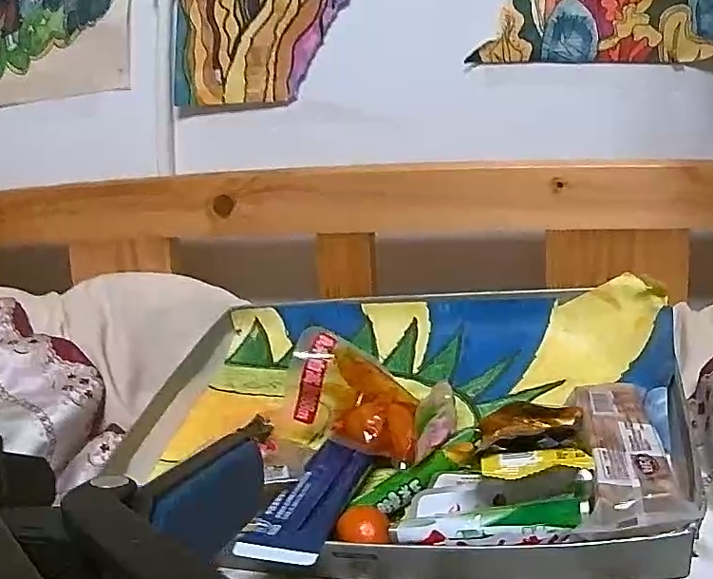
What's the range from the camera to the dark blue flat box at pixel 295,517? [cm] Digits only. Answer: 35.6
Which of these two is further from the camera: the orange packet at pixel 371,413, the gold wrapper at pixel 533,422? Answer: orange packet
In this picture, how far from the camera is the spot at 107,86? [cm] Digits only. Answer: 68.1
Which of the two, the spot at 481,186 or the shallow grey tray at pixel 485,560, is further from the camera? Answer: spot at 481,186
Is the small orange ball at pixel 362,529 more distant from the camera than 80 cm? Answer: Nope.
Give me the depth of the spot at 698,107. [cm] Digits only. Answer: 55.4
